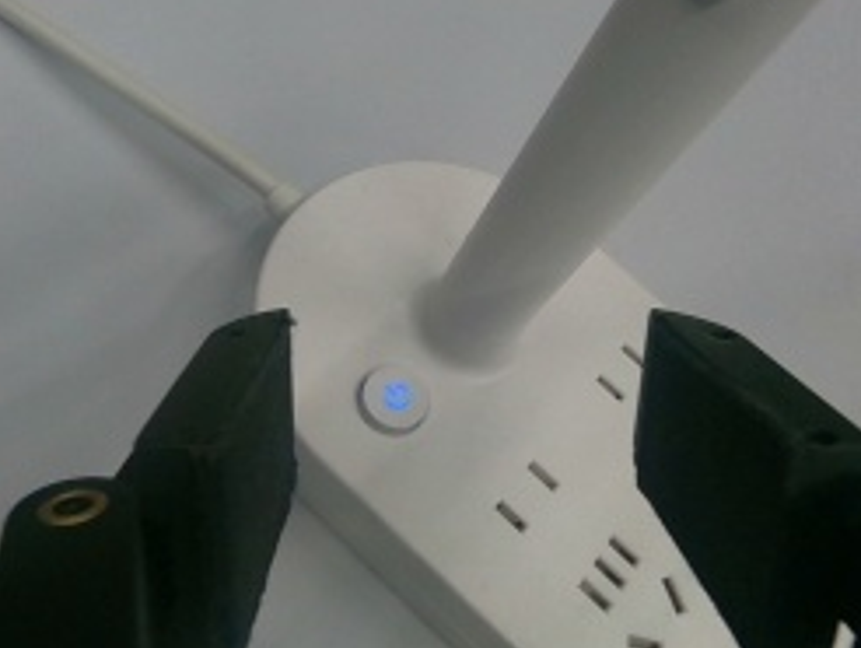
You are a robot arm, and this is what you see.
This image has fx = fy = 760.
Operator: Do you know how wide the round button near x=390, y=394 is in cm?
Robot: 1.6
Operator: How far does the camera sit from the round button near x=390, y=394 in cm?
Robot: 17.0
